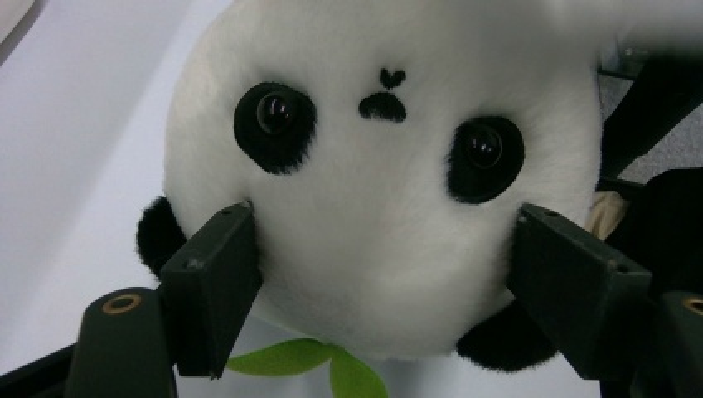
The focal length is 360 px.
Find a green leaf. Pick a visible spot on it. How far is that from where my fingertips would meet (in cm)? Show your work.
Where the fingertips would meet: pixel (382, 223), depth ≈ 11.4 cm
Green leaf: pixel (289, 359), depth ≈ 15.0 cm
Forward = object depth − fingertip depth = 15.0 − 11.4 = 3.6 cm
Right of the fingertips ≈ -3.6 cm
Down from the fingertips ≈ 5.9 cm
Total distance = √(forward² + right² + down²) = √(3.6² + (-3.6)² + 5.9²) = 7.8 cm
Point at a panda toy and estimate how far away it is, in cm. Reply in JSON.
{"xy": [392, 118], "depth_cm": 8.1}
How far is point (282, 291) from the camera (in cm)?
9.7
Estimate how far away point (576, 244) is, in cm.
6.8
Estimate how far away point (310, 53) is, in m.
0.090
